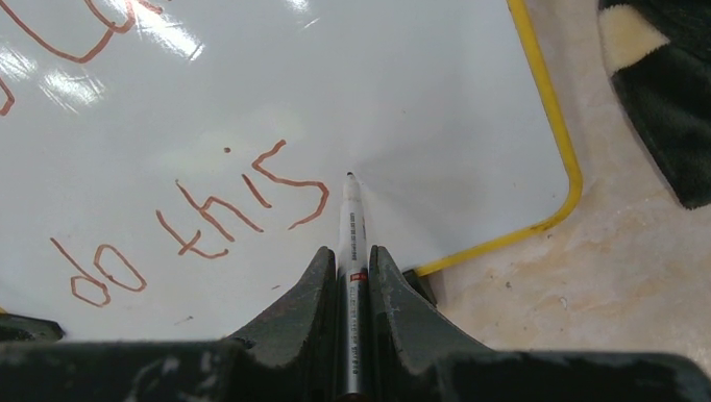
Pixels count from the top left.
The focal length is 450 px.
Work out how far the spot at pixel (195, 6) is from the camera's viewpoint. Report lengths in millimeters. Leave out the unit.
182

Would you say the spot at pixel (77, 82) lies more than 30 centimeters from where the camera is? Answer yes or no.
No.

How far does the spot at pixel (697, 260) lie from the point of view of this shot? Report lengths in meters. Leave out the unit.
0.225

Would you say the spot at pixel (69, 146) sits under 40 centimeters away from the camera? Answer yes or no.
Yes.

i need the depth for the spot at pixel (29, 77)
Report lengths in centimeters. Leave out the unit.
20.3

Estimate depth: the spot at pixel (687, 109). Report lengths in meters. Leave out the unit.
0.236

